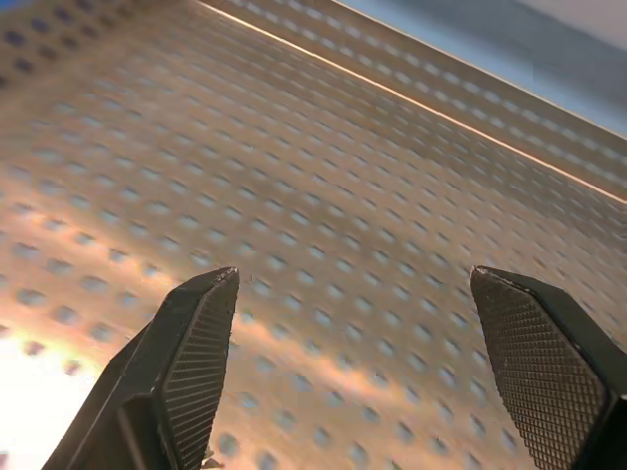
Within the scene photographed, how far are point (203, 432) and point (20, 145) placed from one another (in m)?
0.22

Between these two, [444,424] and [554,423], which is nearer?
[554,423]

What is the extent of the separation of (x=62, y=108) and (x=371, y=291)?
8.75 inches

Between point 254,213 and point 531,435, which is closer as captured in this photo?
point 531,435

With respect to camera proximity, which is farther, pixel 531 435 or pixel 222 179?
pixel 222 179

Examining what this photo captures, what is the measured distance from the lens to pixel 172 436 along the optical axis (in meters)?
0.06

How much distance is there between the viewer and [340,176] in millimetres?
281

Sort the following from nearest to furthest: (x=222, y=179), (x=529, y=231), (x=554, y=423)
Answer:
(x=554, y=423) → (x=222, y=179) → (x=529, y=231)

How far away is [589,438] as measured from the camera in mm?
61

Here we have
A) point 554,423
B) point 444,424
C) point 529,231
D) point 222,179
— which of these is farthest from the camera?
point 529,231

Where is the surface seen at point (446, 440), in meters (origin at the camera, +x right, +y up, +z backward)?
(0.069, -0.103, -0.194)

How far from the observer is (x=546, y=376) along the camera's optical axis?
0.07 meters

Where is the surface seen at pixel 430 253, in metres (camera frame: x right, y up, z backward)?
(0.084, -0.012, -0.267)

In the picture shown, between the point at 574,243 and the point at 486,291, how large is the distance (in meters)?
0.28

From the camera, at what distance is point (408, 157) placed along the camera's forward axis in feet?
1.04

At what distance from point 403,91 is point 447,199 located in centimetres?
12.2

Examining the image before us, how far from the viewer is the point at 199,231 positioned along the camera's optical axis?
221mm

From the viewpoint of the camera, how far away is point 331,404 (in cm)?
18.8

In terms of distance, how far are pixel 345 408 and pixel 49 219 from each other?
17.9 cm

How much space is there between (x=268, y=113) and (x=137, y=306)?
176mm

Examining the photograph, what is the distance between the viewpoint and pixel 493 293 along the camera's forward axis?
0.306ft

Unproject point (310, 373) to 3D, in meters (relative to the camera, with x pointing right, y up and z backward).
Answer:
(0.000, -0.069, -0.194)

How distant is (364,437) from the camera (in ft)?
0.60
